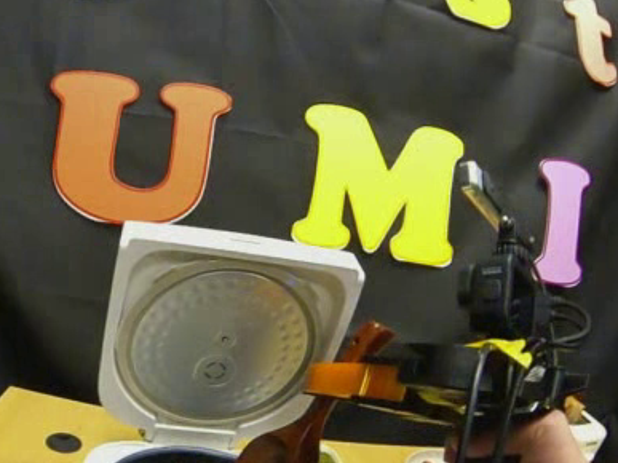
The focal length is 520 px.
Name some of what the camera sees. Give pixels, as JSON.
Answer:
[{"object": "wooden spoon", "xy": [296, 449]}]

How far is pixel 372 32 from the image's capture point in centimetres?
90.9

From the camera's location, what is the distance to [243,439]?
0.494 metres

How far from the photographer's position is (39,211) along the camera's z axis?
2.445 feet

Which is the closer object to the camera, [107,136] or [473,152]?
[107,136]

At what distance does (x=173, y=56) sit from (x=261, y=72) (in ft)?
0.511

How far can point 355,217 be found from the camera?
0.923 m

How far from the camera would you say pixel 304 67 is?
88.4cm

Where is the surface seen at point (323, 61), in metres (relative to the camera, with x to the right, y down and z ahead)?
(0.051, -0.341, 0.892)

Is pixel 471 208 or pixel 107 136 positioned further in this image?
pixel 471 208

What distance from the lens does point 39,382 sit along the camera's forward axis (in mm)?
763

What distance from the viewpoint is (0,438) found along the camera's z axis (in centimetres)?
53.8

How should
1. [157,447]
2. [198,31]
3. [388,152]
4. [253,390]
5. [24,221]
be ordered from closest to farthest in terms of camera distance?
[157,447] < [253,390] < [24,221] < [198,31] < [388,152]

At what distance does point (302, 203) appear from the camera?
894 millimetres

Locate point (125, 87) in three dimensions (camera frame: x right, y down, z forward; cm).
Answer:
(-29.2, -28.4, 79.6)

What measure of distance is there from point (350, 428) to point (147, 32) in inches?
35.70

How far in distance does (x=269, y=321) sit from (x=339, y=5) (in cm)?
71.9

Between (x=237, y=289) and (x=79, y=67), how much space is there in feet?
1.937
